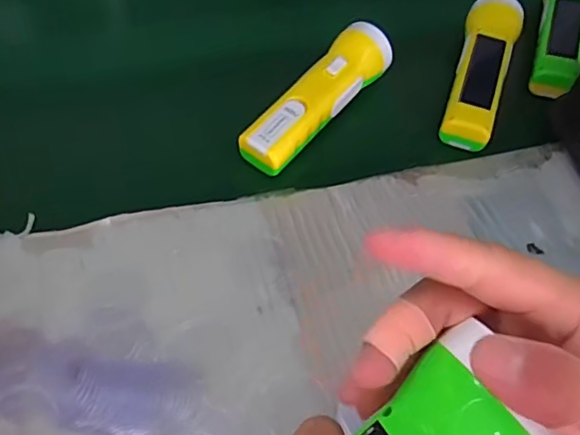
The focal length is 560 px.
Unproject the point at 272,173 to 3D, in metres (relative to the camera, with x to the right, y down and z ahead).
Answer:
(-0.015, -0.036, 0.458)

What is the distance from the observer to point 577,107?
18.81 inches

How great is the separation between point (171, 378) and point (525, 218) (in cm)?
29.9

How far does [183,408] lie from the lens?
1.147ft

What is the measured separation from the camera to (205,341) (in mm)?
374

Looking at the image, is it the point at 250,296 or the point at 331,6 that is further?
the point at 331,6

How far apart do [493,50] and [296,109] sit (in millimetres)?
202

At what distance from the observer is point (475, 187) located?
463 mm

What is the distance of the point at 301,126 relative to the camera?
1.499ft

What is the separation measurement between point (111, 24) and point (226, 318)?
67.9 centimetres

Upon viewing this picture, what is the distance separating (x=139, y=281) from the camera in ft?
1.274

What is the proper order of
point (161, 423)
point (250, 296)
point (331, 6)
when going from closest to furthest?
point (161, 423)
point (250, 296)
point (331, 6)

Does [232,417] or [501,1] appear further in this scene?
[501,1]

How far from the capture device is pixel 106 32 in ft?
2.906

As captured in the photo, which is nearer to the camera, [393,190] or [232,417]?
[232,417]

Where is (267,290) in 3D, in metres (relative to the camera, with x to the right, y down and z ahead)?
(-0.016, 0.052, 0.399)

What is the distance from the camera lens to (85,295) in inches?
14.83

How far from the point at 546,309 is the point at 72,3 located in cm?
86.5

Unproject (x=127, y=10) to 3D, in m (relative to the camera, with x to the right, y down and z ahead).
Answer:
(-0.262, -0.333, 0.898)

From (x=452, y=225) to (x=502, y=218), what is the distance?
43 millimetres

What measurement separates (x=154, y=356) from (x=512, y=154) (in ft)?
1.127

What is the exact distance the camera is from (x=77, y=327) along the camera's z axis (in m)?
0.363

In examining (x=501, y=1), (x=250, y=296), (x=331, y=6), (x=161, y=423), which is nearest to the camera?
(x=161, y=423)
